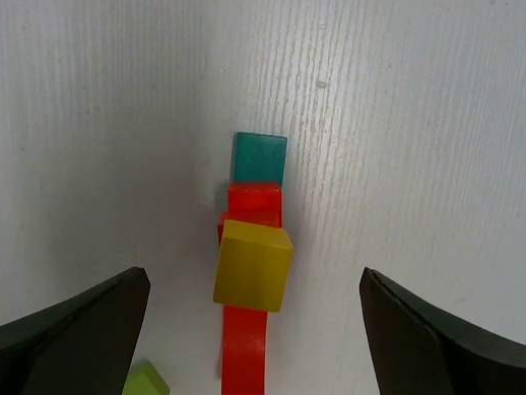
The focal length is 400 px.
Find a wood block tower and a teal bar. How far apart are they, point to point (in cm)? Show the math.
Wood block tower: pixel (251, 278), depth ≈ 14.1 cm
Teal bar: pixel (259, 156), depth ≈ 20.3 cm
Offset across the image ≈ 5.5 cm
Depth offset = 20.3 - 14.1 = 6.2 cm
Distance = √(offset across the image² + depth offset²) = √(5.5² + 6.2²) = 8.3 cm
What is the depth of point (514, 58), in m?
0.211
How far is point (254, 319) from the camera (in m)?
0.229
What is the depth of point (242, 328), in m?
0.231
